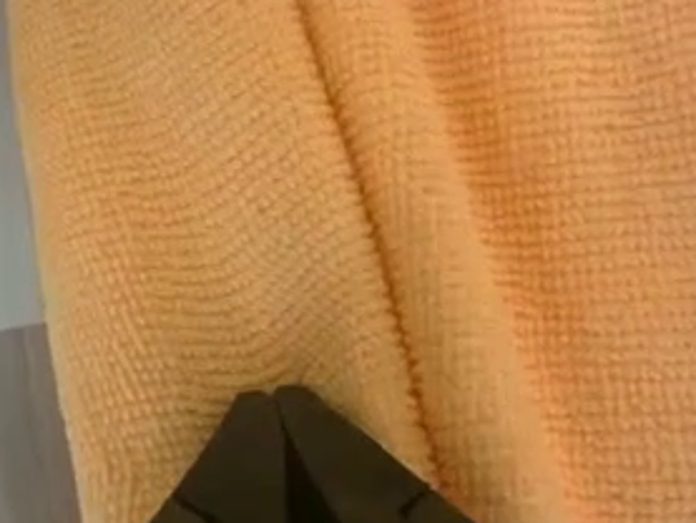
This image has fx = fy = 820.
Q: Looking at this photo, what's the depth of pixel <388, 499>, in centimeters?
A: 7.5
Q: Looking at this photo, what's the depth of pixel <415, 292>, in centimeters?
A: 11.2
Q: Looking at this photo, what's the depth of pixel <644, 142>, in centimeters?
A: 11.9
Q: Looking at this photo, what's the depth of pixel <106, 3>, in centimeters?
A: 11.9
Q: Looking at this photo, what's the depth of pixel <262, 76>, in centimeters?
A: 11.5
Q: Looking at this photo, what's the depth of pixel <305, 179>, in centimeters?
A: 11.2
